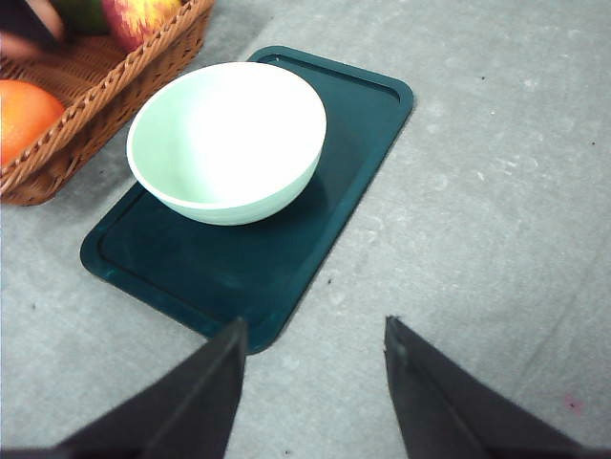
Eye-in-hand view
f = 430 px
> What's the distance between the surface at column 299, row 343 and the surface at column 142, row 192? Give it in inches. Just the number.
6.8
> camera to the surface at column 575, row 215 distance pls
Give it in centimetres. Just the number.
31.0
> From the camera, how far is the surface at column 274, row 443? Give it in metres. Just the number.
0.245
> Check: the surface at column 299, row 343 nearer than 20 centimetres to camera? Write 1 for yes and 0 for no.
0
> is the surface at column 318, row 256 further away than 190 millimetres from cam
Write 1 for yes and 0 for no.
1
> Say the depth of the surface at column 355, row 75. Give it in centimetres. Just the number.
39.1
